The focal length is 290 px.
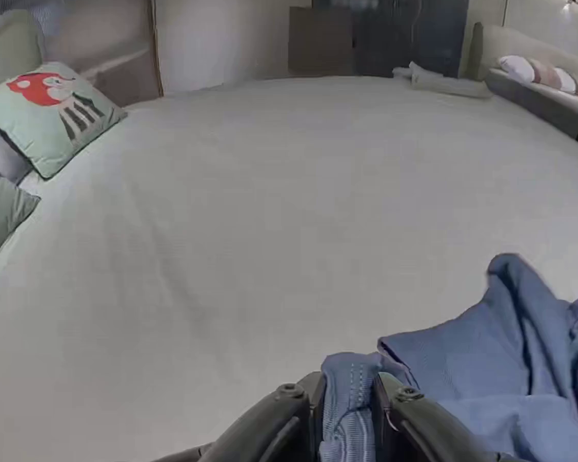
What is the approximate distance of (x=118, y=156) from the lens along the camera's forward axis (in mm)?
594

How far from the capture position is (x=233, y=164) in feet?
1.514

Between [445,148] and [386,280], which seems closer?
[386,280]

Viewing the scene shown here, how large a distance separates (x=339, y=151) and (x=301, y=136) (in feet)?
0.331

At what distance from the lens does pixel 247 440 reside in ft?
0.207

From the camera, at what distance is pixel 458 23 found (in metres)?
2.005

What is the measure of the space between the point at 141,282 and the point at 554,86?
317.7cm

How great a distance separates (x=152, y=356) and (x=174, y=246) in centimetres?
13.4

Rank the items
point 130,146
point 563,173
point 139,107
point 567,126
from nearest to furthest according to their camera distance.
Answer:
point 563,173 < point 130,146 < point 139,107 < point 567,126

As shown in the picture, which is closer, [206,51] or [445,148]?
[445,148]

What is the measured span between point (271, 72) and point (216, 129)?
2077 millimetres

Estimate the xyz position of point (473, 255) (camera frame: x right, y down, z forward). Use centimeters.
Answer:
(18.7, 2.3, 25.6)

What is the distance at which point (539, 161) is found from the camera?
428 millimetres

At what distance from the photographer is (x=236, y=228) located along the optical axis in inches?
13.04

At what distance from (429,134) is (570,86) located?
2.867 meters

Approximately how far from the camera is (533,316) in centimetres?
15.7

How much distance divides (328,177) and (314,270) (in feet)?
0.567

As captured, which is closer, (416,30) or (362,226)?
(362,226)

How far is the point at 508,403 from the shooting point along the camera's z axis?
116 millimetres

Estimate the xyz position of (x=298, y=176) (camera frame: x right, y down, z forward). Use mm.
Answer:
(11, -77, 408)

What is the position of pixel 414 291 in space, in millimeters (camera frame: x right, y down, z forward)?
(108, 53, 233)

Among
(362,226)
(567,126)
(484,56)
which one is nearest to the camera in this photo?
(362,226)

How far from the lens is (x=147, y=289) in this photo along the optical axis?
0.273 meters
